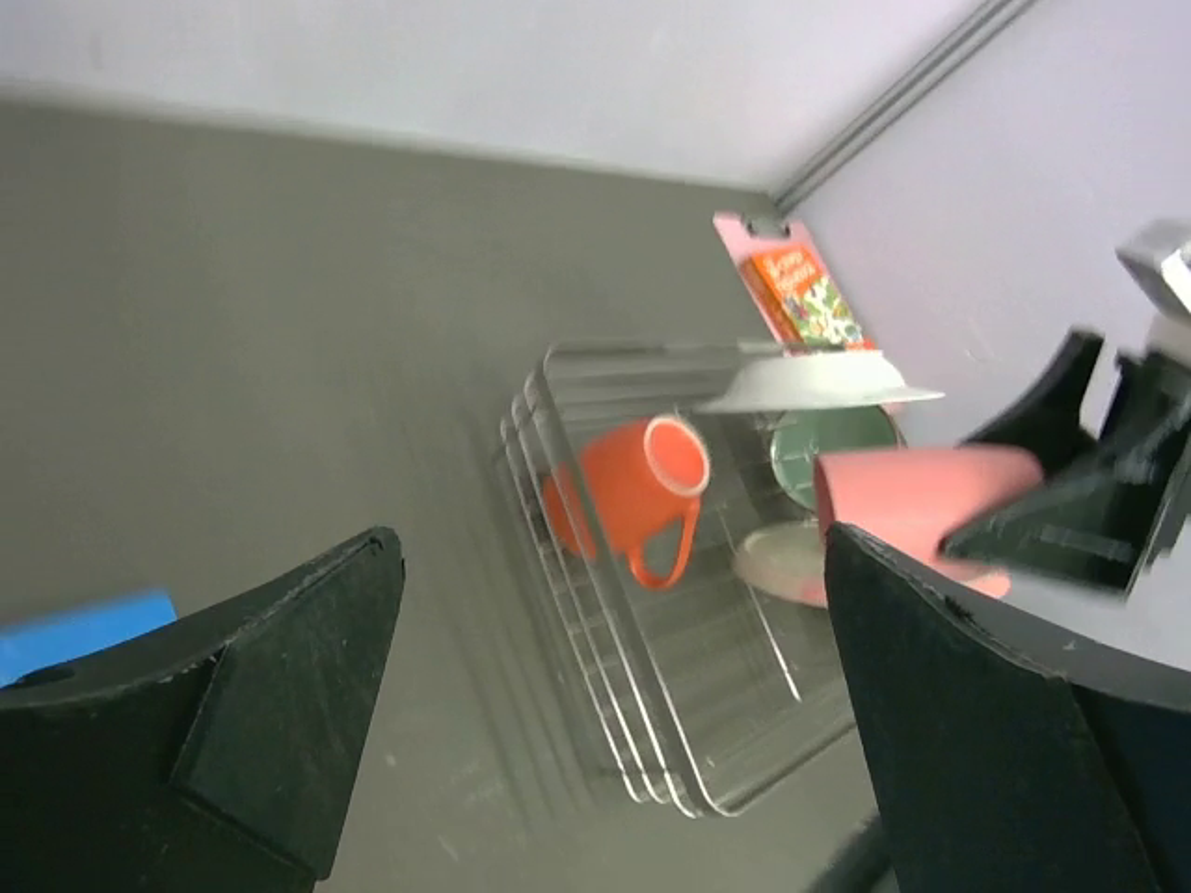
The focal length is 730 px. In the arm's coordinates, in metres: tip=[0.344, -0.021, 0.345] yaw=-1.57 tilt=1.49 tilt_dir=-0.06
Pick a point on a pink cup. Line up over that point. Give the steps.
Pink cup: at (907, 497)
Spot straight below the gripper: (269, 779)
Offset right in the picture ≈ 0.218 m
Offset up in the picture ≈ 0.113 m
Picture right, in the arm's axes = (cos(yaw), sin(yaw)) = (cos(-1.57), sin(-1.57)) = (0.001, -1.000)
Picture up, in the arm's axes = (-sin(yaw), cos(yaw)) = (1.000, 0.001)
Move = offset right · picture right + offset up · picture up = 0.218 · (0.001, -1.000) + 0.113 · (1.000, 0.001) = (0.113, -0.218) m
Target = tip + move = (0.344, -0.021) + (0.113, -0.218) = (0.457, -0.239) m
Distance to move = √(0.113² + (-0.218)²) = 0.246 m
Lined up before moving (within 0.02 m)? 0.246 ≥ 0.02, so no
